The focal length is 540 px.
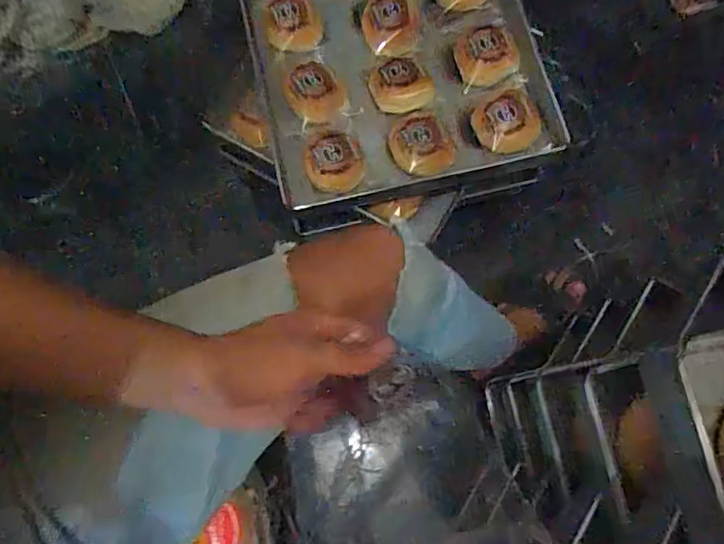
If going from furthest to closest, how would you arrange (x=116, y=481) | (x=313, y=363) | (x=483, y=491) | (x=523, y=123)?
(x=523, y=123) > (x=483, y=491) > (x=116, y=481) > (x=313, y=363)

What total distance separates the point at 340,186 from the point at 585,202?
0.449m

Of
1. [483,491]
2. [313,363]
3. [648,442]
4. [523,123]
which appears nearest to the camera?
[313,363]

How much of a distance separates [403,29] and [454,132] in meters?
0.198

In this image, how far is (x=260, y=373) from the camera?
340mm

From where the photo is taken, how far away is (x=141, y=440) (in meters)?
0.429

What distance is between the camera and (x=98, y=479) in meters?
0.420

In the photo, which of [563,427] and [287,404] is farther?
[563,427]

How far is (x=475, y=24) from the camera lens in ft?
2.918

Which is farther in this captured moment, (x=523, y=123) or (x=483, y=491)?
(x=523, y=123)

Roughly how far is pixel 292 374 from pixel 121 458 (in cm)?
19.1

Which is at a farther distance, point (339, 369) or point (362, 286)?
point (362, 286)

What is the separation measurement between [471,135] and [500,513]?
522 mm

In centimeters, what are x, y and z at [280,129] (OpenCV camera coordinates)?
(-12.8, -22.3, 84.3)

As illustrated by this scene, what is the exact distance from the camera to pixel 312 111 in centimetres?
81.5

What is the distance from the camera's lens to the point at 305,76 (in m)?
0.805

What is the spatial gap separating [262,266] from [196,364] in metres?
0.139

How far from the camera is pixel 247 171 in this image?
92.8 centimetres

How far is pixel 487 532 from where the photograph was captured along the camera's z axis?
59.9 cm

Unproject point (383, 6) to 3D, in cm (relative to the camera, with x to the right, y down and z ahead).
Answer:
(3.3, -41.7, 84.6)

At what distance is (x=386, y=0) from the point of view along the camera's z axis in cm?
84.3

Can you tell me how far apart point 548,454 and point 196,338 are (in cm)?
44.7

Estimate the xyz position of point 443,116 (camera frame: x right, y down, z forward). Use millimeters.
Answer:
(123, -234, 812)
